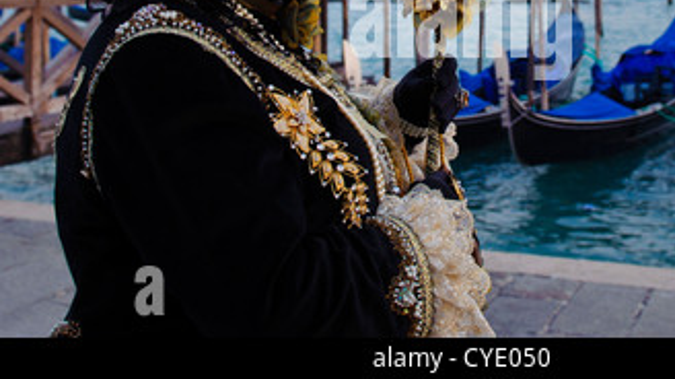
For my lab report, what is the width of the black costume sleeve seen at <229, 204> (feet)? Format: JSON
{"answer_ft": 0.8}
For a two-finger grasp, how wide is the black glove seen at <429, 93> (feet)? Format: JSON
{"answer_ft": 0.4}
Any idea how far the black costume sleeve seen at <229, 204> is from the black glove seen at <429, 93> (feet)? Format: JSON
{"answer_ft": 2.0}
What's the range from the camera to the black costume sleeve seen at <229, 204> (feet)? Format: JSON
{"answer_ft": 6.1}
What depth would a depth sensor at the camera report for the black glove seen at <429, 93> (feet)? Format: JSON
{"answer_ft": 7.8}
